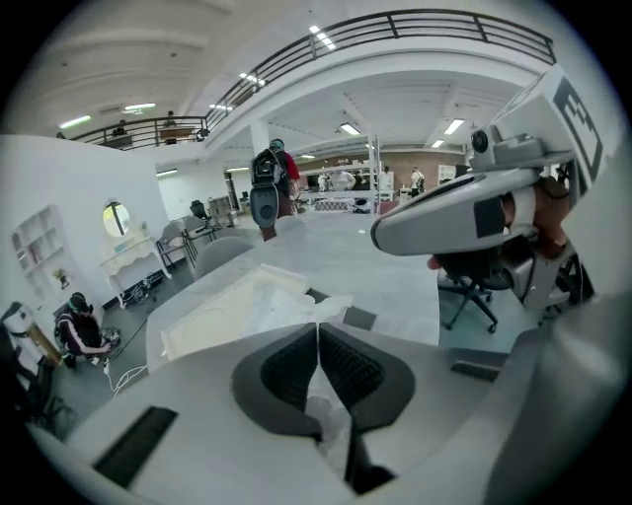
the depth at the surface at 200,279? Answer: 0.46 metres
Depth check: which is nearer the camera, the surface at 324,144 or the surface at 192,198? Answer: the surface at 324,144
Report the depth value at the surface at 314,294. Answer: 0.26 metres
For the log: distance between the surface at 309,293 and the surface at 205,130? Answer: 5.87 metres
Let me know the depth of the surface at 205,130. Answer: 3.18 metres
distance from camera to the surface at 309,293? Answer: 0.27 metres
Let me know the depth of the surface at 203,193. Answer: 4.35 metres
